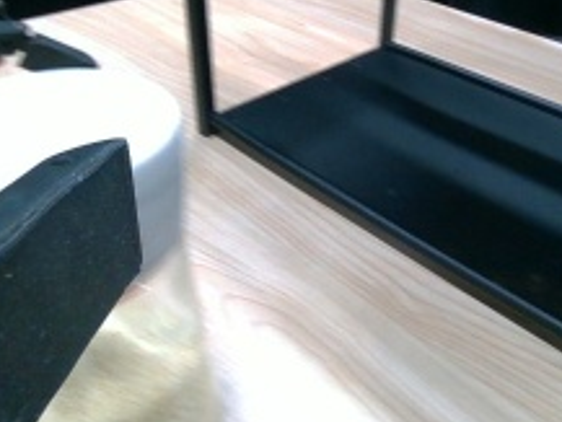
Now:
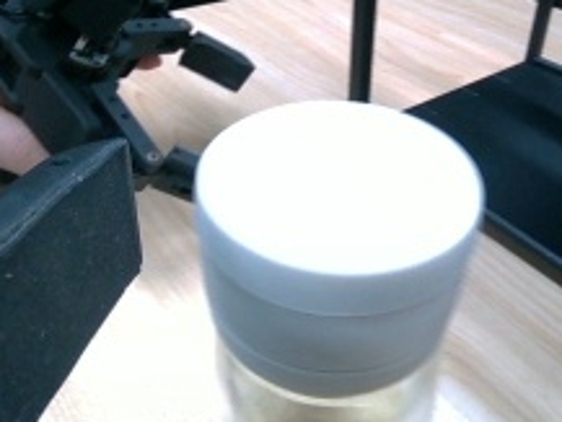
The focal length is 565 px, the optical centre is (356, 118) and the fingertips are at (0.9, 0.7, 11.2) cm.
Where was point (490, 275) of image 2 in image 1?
[318, 236]
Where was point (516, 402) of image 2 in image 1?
[326, 340]
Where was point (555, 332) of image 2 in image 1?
[370, 279]
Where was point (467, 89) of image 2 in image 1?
[321, 75]
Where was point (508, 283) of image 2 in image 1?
[335, 241]
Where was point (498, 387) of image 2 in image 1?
[312, 329]
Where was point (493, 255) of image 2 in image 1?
[322, 217]
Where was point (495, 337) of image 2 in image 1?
[317, 289]
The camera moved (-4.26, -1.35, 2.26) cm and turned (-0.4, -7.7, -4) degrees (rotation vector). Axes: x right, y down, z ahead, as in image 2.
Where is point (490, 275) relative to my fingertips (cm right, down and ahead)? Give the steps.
In image 1: (318, 236)
Lens distortion: small
With the camera's turn undone = (318, 236) rotated by (0.4, 7.7, 4) degrees = (386, 231)
Disparity in x = 386 − 490 = -104 px
Pixels from centre = 386 − 356 = 30 px
Depth = (focal length × move right − pixels from centre × move ahead) ÷ disparity = (565 × (-4.26) − 30 × 2.26) ÷ (-104) = (-2406.9 − 67.8) ÷ (-104) = -2474.7 ÷ (-104) = 23.8 cm
Right of the camera = (x − centre x) × depth ÷ focal length = (490 − 356) × 23.8 ÷ 565 = 5.6 cm
Down from the camera = (y − centre y) × depth ÷ focal length = (275 − 118) × 23.8 ÷ 565 = 6.6 cm
From the fingertips = (right, down, depth) − fingertips = (5.6, 6.6, 23.8) − (0.9, 0.7, 11.2) = (4.7, 5.9, 12.6) cm
Would the fingertips close on that exact spot? no
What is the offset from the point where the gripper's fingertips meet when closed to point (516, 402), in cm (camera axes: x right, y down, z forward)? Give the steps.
In image 1: (326, 340)
Lens distortion: small
With the camera's turn undone = (326, 340) rotated by (0.4, 7.7, 4) degrees = (387, 335)
Disparity in x = 387 − 516 = -129 px
Pixels from centre = 387 − 356 = 31 px
Depth = (focal length × move right − pixels from centre × move ahead) ÷ disparity = (565 × (-4.26) − 31 × 2.26) ÷ (-129) = (-2406.9 − 70.06) ÷ (-129) = -2476.96 ÷ (-129) = 19.2 cm
Right of the camera = (x − centre x) × depth ÷ focal length = (516 − 356) × 19.2 ÷ 565 = 5.4 cm
Down from the camera = (y − centre y) × depth ÷ focal length = (402 − 118) × 19.2 ÷ 565 = 9.7 cm
From the fingertips = (right, down, depth) − fingertips = (5.4, 9.7, 19.2) − (0.9, 0.7, 11.2) = (4.5, 9.0, 8.0) cm
Would the fingertips close on that exact spot? no
